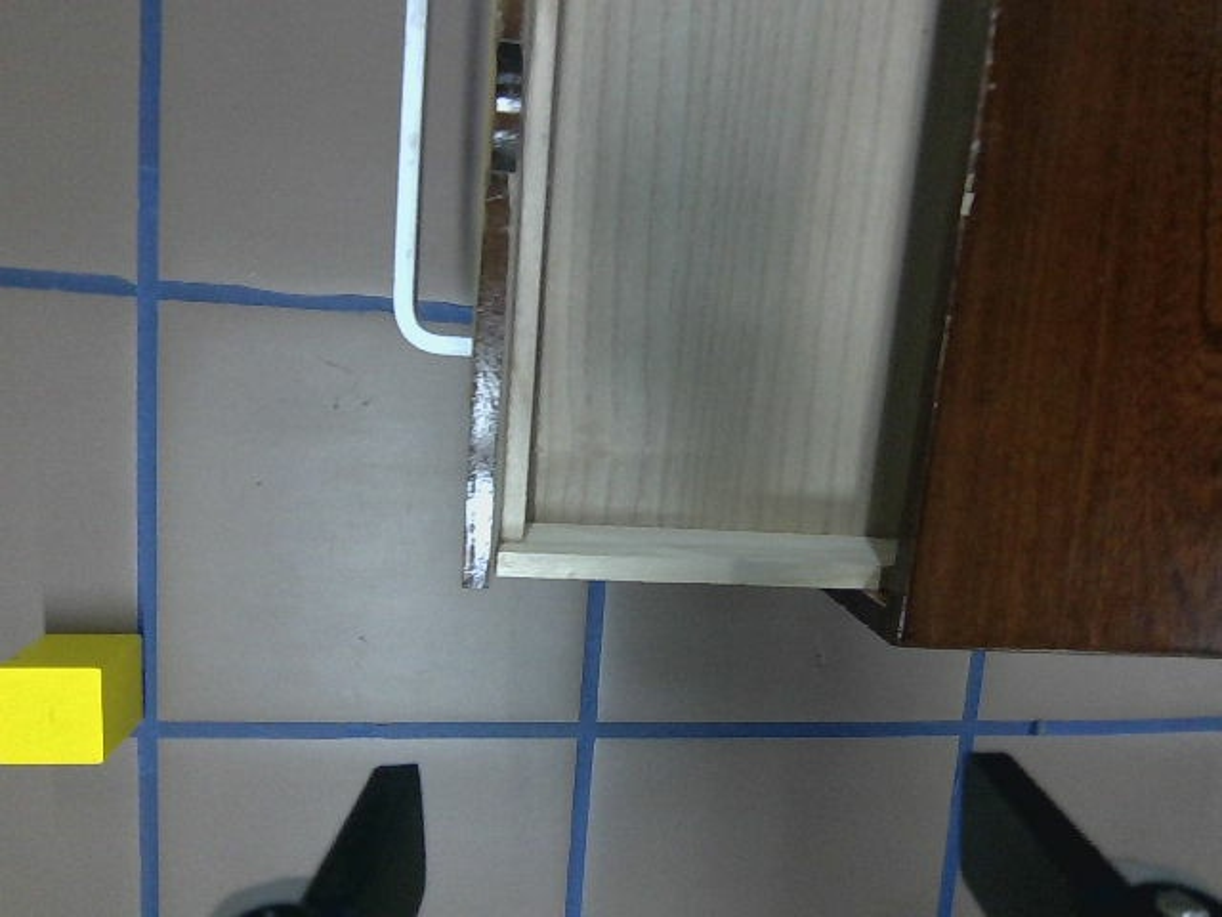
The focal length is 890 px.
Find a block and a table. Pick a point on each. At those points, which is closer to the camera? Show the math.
Block: pixel (67, 698), depth ≈ 42.8 cm
Table: pixel (287, 499), depth ≈ 48.0 cm
Comparison: 42.8 < 48.0
Answer: block
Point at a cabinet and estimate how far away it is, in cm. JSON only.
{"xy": [1089, 323], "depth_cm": 29.9}
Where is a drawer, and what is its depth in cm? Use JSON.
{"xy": [707, 287], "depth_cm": 37.0}
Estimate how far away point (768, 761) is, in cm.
54.2
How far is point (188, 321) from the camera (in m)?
0.460
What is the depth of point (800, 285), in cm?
37.3
